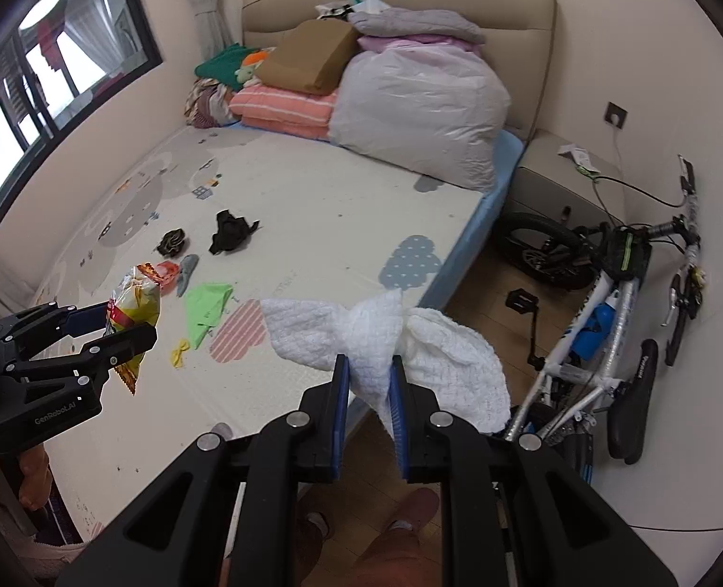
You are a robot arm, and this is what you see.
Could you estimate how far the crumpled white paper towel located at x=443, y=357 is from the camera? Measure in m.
Roughly 0.13 m.

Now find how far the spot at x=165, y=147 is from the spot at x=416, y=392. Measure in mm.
Close to 1824 mm.

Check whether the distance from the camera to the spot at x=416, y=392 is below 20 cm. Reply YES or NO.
YES.

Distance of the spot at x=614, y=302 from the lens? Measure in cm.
It's roughly 51 cm from the lens.

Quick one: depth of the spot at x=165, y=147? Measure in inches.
48 in, roughly.

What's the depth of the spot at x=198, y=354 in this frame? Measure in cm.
That's 56 cm.

